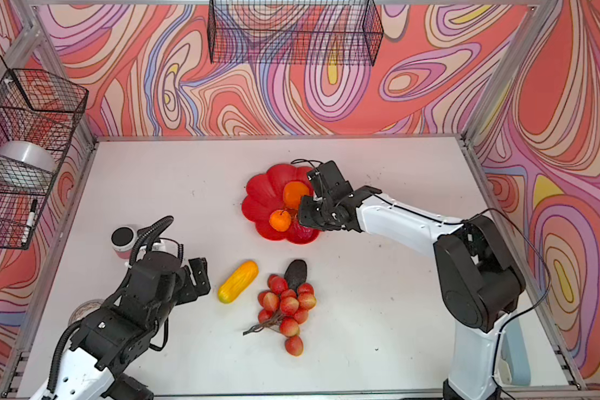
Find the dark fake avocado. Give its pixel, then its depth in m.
(295, 272), 0.909 m
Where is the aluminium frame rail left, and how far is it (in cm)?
(29, 47), 89.8 cm
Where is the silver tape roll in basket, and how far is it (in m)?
(20, 165), 0.712 m
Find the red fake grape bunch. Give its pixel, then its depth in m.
(281, 308), 0.809 m
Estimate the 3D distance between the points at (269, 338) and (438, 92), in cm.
84.3
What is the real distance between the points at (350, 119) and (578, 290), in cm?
69.9
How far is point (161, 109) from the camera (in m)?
1.198
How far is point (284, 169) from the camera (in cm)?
109.2
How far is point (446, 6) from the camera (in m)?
0.975
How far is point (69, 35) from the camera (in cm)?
100.7
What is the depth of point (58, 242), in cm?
105.1
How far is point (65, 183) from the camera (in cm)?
113.2
